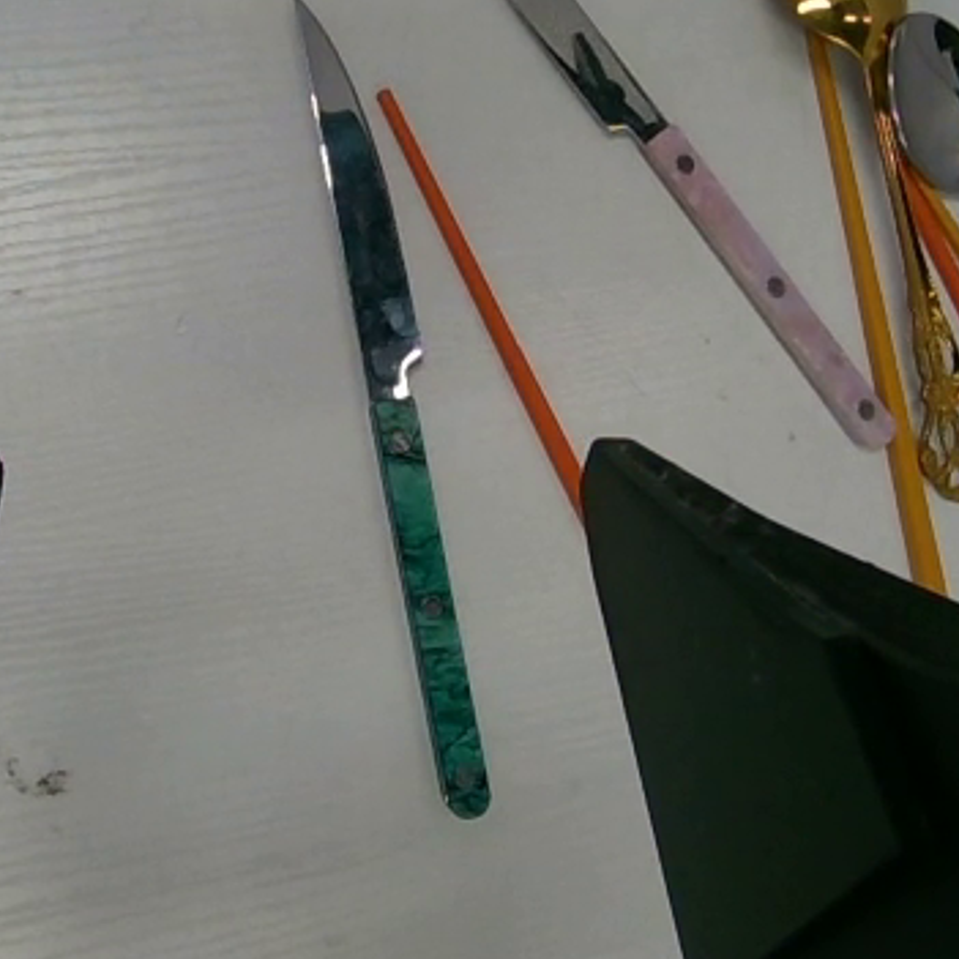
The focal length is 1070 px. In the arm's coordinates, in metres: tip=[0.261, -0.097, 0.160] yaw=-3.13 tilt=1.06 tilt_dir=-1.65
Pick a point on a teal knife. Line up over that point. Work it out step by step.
Teal knife: at (394, 402)
Spot straight below the gripper: (217, 484)
Offset right in the picture ~ 0.048 m
Offset up in the picture ~ 0.022 m
Picture right, in the arm's axes = (cos(yaw), sin(yaw)) = (cos(-3.13), sin(-3.13)) = (-1.000, -0.012)
Picture up, in the arm's axes = (-sin(yaw), cos(yaw)) = (0.012, -1.000)
Move = offset right * picture right + offset up * picture up = 0.048 * (-1.000, -0.012) + 0.022 * (0.012, -1.000) = (-0.048, -0.023) m
New position = tip + move = (0.261, -0.097) + (-0.048, -0.023) = (0.213, -0.120) m
Length of the move = sqrt((-0.048)**2 + (-0.023)**2) = 0.053 m
Already lined up (within 0.02 m)? 0.053 >= 0.02, so no
